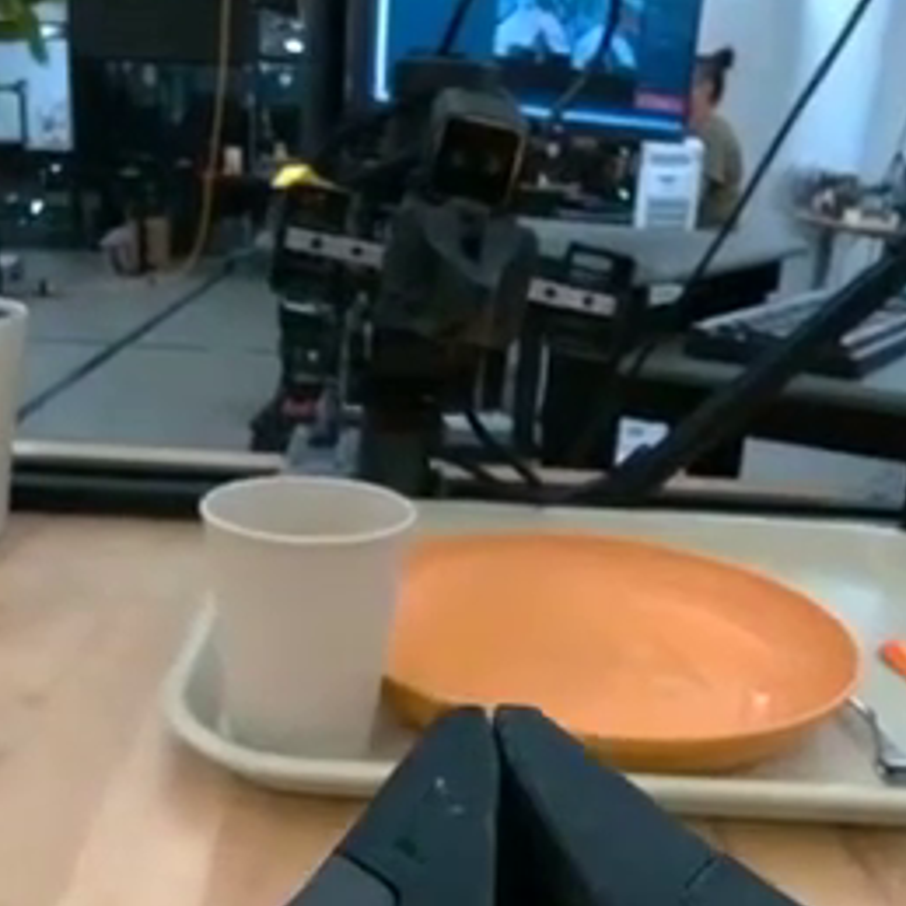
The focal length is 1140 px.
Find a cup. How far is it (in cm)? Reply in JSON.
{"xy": [330, 543], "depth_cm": 40.1}
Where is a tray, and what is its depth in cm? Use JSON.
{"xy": [900, 582], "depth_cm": 69.1}
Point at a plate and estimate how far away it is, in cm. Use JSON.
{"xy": [680, 655], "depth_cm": 56.4}
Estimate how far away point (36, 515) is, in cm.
73.9
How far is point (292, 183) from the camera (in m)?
0.557
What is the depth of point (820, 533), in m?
0.727
